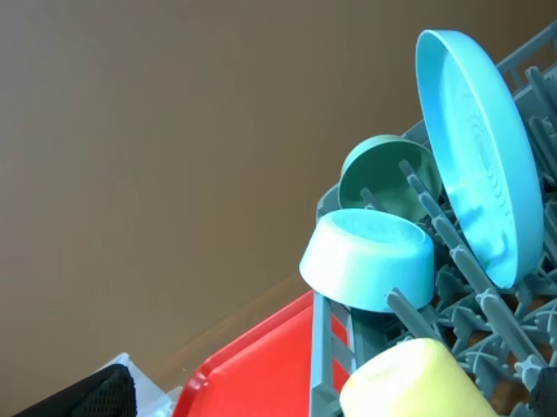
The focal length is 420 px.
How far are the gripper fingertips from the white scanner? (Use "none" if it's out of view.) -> none
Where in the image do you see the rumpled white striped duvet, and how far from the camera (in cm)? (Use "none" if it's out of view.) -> none
